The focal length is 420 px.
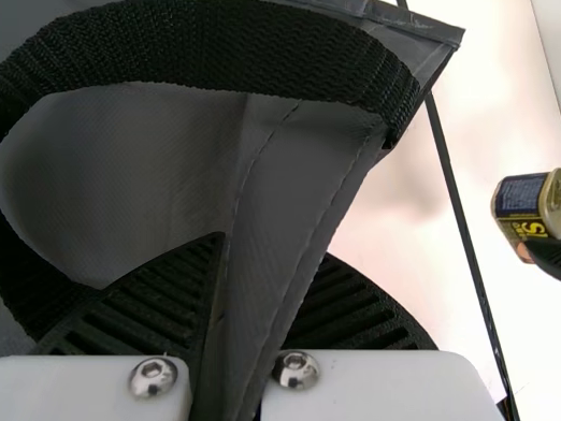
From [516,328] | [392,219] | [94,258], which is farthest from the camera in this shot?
[516,328]

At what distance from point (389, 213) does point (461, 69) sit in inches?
9.53

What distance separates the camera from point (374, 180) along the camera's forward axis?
460 millimetres

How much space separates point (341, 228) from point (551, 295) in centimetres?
37.7

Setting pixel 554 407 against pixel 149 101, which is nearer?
pixel 149 101

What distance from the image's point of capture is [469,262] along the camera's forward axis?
0.518 m

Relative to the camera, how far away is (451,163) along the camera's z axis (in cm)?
52.3

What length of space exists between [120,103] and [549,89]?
2.168 feet

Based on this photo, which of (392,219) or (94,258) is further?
(392,219)

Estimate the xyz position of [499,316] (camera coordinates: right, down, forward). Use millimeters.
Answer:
(279, 135, 533)

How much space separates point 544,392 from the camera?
1.837ft

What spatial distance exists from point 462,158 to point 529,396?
323 mm

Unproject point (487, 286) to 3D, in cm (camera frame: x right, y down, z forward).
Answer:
(26.1, 9.6, 52.9)

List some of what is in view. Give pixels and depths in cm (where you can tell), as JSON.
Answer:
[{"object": "gray emart bag", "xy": [127, 183], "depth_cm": 26.6}, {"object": "SPAM tin", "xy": [519, 197]}]

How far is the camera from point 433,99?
0.521 meters

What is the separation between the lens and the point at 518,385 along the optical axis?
0.536 metres

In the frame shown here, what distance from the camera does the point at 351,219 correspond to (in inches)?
17.22

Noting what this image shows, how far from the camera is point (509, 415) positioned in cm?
52.1
